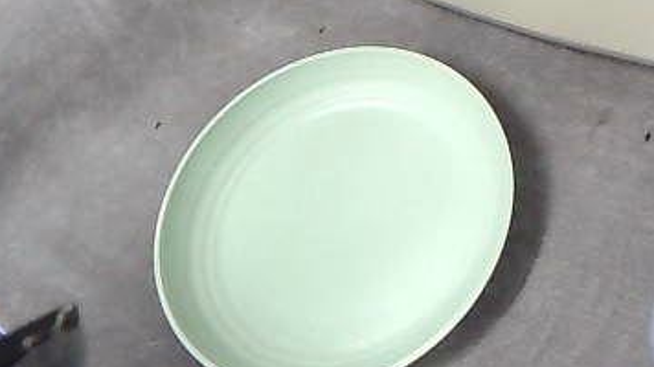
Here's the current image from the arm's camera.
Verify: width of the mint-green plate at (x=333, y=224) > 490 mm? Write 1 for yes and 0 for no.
0
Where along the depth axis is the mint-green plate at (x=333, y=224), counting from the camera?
Approximately 44.4 cm.
